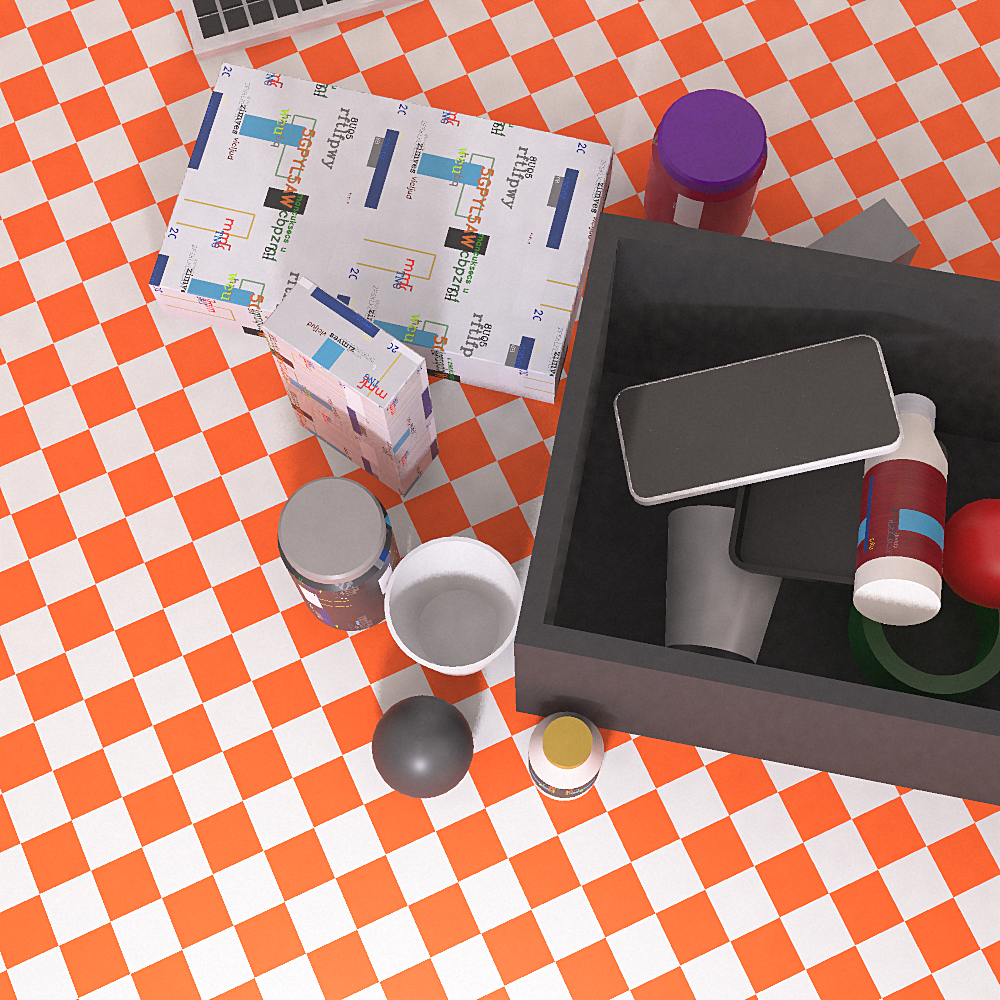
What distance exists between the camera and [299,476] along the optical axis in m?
1.177

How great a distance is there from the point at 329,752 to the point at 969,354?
1.579ft

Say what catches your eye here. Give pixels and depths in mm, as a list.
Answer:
- jar [338,551]: 1017 mm
- phone [757,420]: 994 mm

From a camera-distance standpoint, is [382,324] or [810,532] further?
[382,324]

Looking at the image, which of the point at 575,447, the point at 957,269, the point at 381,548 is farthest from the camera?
the point at 957,269

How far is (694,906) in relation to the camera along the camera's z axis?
1.090 m

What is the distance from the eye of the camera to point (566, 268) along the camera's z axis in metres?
1.159

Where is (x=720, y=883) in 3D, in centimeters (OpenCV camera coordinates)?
(14.2, 24.6, 109.4)

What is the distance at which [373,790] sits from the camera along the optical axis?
111.4 cm

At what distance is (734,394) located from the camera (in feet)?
3.294

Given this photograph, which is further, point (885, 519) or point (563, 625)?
point (563, 625)

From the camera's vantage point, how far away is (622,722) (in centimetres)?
108.7

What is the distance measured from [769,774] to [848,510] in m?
0.190

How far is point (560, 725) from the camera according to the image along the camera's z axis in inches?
40.19

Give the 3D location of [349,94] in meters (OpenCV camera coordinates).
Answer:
(-0.106, -0.286, 1.200)

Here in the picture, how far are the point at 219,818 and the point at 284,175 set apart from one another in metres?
0.440

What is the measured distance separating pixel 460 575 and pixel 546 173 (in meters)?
0.288

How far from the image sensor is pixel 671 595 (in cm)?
109.1
